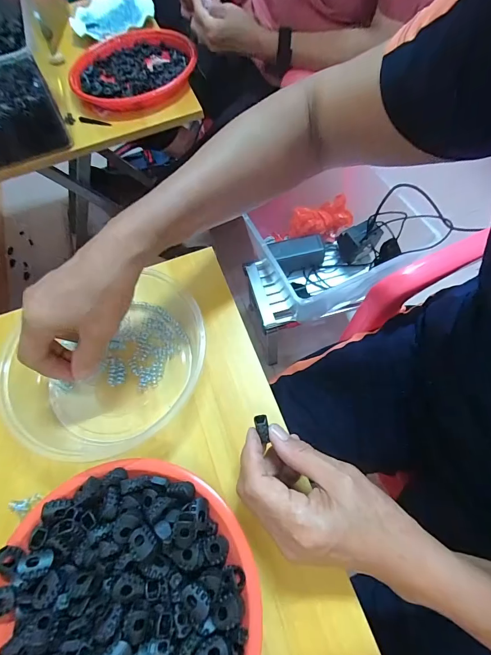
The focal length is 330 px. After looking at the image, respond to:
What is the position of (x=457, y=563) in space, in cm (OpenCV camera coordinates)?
(14.1, 15.6, 21.9)

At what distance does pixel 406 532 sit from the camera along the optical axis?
21.9 centimetres

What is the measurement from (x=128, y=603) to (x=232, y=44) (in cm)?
75.4

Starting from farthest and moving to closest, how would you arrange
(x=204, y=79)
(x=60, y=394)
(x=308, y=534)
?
(x=204, y=79) → (x=60, y=394) → (x=308, y=534)

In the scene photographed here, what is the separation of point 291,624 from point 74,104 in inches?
31.46

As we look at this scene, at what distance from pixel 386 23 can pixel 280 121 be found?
18.02 inches

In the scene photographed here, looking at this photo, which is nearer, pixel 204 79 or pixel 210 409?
pixel 210 409

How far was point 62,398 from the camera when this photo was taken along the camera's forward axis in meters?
0.330

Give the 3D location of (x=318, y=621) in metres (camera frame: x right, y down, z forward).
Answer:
(0.052, 0.212, 0.238)

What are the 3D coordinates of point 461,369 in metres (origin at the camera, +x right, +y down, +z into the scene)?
(0.227, 0.044, 0.348)

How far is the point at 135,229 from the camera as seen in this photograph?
0.253 m

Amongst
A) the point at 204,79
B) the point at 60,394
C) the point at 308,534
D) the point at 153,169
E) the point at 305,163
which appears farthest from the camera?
the point at 153,169

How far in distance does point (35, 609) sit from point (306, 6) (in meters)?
0.928

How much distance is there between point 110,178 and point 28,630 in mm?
1090

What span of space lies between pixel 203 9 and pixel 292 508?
0.745m

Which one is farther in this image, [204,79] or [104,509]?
[204,79]

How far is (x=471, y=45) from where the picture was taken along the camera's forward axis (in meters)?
0.190

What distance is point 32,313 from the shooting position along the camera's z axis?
0.797 feet

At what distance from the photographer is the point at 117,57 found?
2.180 ft

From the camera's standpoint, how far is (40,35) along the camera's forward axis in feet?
2.117

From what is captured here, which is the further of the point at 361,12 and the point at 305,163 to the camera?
the point at 361,12

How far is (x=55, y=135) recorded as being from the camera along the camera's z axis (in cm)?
53.7

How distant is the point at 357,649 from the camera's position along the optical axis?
231mm
